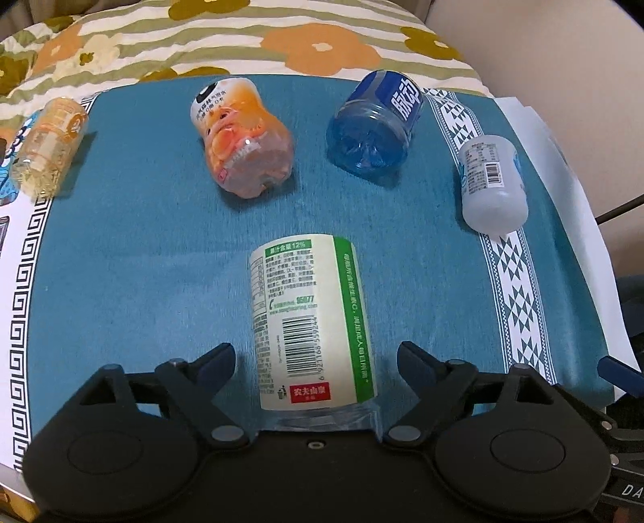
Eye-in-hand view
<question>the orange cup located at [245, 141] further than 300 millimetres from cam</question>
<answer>nope</answer>
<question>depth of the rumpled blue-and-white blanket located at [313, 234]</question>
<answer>I can't tell, because I don't see any rumpled blue-and-white blanket.</answer>
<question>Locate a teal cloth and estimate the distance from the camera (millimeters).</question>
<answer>[141, 262], 187 millimetres</answer>
